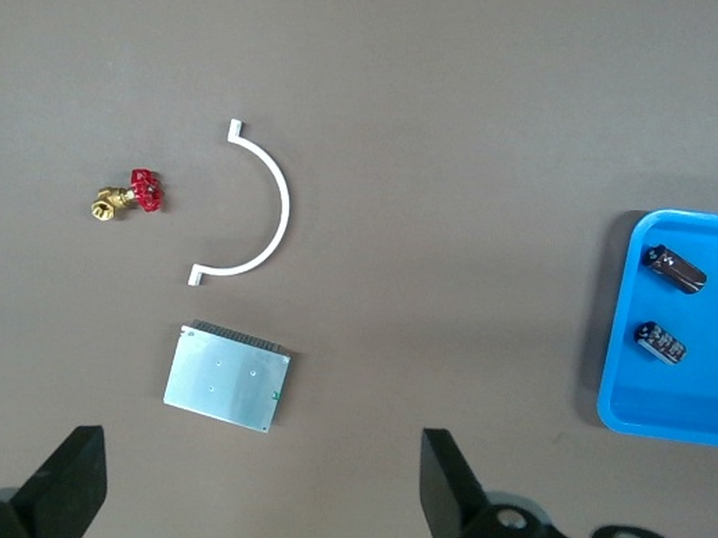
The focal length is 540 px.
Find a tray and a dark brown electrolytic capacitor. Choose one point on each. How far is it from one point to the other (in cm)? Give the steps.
Tray: at (649, 397), depth ~ 63.9 cm
Dark brown electrolytic capacitor: at (666, 262), depth ~ 58.9 cm
Difference in the image plane ~ 16.5 cm
Depth difference = 63.9 - 58.9 = 5.0 cm
Distance = sqrt(difference in the image plane**2 + depth difference**2) = sqrt(16.5**2 + 5.0**2) = 17.2 cm
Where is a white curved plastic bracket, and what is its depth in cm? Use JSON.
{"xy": [198, 270], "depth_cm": 62.5}
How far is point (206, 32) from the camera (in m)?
0.612
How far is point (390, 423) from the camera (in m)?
0.662
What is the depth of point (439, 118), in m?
0.612
